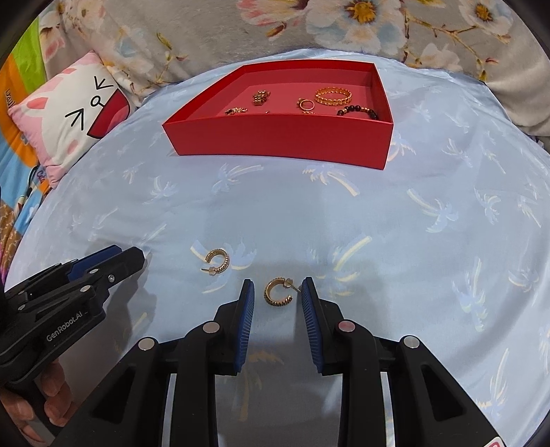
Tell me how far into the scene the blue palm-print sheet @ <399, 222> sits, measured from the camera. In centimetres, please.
14.4 cm
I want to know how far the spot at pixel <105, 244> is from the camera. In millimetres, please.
178 mm
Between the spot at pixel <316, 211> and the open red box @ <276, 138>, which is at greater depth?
The open red box @ <276, 138>
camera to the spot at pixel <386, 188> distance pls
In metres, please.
0.166 m
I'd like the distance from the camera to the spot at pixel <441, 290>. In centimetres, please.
10.6 cm
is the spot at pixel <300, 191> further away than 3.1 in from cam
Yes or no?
Yes
